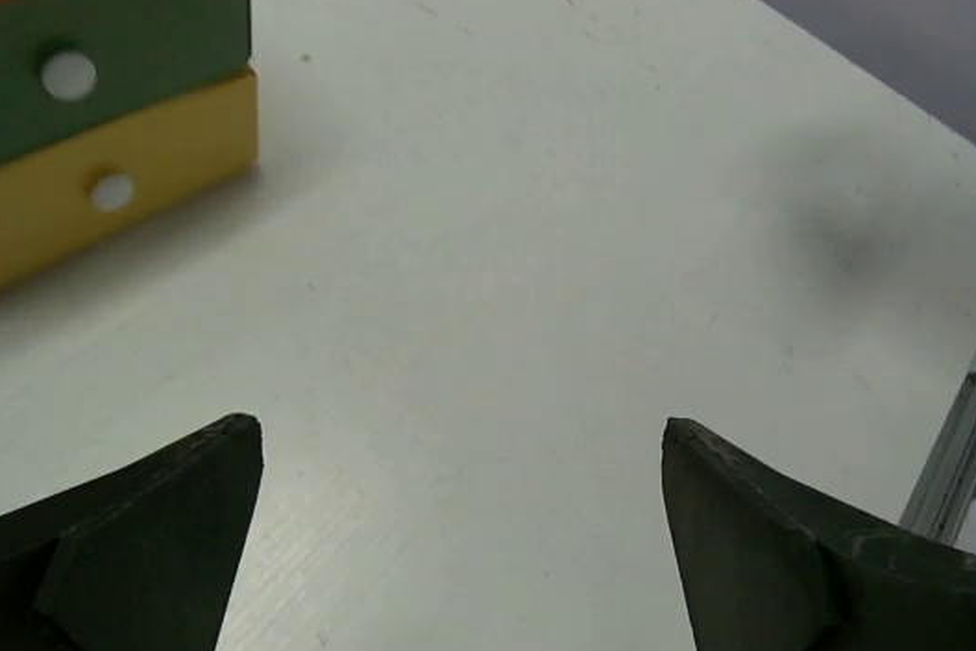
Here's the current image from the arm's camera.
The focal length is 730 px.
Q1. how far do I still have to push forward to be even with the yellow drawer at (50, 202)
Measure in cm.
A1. 19.4 cm from the fingertips.

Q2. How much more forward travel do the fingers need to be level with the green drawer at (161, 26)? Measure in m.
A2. Still 0.232 m.

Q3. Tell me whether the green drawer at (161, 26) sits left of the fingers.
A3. yes

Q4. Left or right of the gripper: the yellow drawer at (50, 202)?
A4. For the yellow drawer at (50, 202), it's left.

